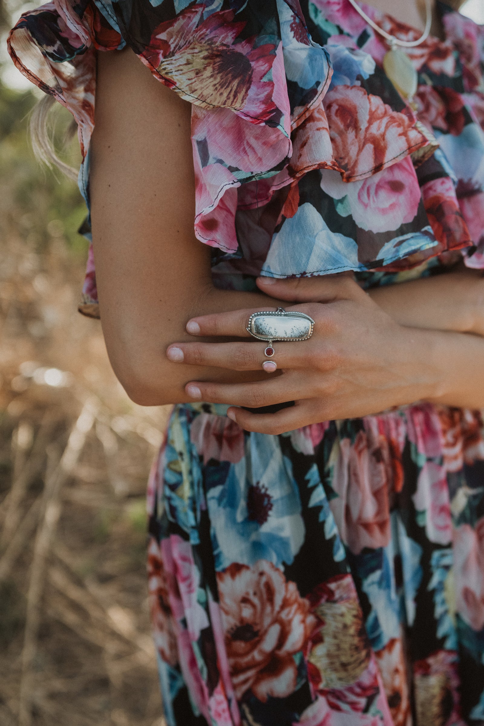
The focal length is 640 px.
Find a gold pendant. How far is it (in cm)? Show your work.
Location: (400, 73)
Endpoints: (390, 50), (412, 97)
Span in the image = sqrt((412 - 390)^2 + (97 - 50)^2) = 52 px
Actual span ≈ 3.9 cm
Distance = focal length * actual span / span in the image = 640 * 3.9 / 52 = 48.0 cm
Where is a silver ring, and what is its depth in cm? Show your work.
Location: (280, 326)
Endpoints: (246, 326), (313, 326)
Span in the image = 313 - 246 = 67 px
Actual span ≈ 4.2 cm
Distance = focal length * actual span / span in the image = 640 * 4.2 / 67 = 40.1 cm
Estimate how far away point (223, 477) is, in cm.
48.6
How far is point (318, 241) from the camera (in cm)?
41.0
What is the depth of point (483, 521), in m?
0.525
